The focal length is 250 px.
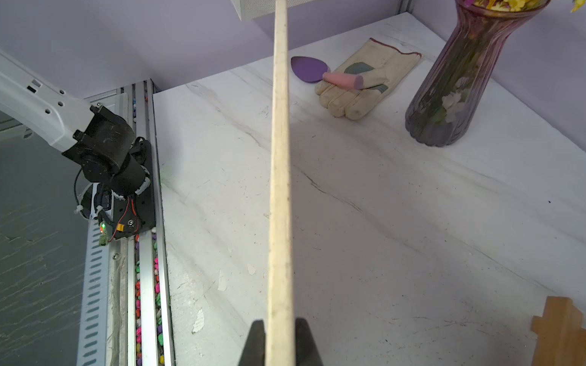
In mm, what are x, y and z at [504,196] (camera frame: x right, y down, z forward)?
(333, 20, 426)

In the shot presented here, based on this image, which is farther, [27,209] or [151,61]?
[151,61]

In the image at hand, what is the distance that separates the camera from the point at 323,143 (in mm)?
504

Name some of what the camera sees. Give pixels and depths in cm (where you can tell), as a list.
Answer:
- easel (562,360): 26.8 cm
- large pale plywood board (281,164)
- beige glove (379,76): 56.8 cm
- pink-handled purple trowel (307,69): 61.2 cm

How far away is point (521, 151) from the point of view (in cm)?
46.9

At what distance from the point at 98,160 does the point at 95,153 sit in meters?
0.012

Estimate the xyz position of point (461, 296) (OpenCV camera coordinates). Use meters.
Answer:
(0.223, 0.142, 0.353)

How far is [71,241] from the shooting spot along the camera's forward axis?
41.9 centimetres

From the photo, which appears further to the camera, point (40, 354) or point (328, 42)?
point (328, 42)

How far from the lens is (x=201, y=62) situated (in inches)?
25.95

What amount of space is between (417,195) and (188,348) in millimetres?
407

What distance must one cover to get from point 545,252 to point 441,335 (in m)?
0.194

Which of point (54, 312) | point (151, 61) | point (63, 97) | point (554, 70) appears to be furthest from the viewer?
point (151, 61)

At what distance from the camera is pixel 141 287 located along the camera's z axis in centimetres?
37.7

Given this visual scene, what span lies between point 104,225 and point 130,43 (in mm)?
403

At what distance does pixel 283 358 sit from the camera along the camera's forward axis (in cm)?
7.3

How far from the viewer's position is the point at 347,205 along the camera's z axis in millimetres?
431

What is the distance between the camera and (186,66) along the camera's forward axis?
0.654 m
